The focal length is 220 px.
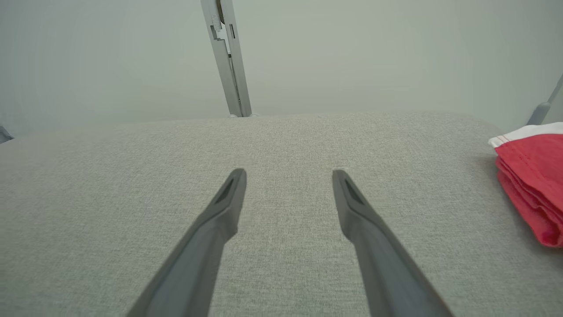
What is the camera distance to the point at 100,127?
0.439m

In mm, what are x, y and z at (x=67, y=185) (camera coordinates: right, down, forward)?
(-284, 37, 278)

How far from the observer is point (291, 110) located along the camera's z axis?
2.314 feet

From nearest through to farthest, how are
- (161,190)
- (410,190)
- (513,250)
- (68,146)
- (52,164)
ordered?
(513,250)
(410,190)
(161,190)
(52,164)
(68,146)

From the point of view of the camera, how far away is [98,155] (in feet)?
1.090

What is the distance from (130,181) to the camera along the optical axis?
0.886ft

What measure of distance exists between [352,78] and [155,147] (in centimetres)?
54.4

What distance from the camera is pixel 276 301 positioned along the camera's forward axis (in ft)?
0.507

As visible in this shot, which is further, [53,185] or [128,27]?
[128,27]

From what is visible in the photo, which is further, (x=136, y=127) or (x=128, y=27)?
(x=128, y=27)

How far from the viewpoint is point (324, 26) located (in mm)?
560

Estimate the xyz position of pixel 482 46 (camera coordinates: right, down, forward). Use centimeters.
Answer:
(53.8, -29.7, 55.7)

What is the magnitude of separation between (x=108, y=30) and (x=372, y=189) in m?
0.799

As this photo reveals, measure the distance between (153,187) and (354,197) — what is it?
9.85 inches

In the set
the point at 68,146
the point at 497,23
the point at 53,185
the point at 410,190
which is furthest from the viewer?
the point at 497,23

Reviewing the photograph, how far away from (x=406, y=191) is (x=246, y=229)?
0.167 m

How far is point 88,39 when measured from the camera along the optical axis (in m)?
0.613

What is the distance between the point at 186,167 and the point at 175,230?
0.327ft

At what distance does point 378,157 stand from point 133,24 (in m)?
0.719

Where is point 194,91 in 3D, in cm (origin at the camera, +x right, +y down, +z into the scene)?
(-27.7, -21.0, 69.0)

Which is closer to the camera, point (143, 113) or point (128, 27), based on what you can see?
point (128, 27)

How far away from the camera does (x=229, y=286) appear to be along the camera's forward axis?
16.4 cm

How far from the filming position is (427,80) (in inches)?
24.43
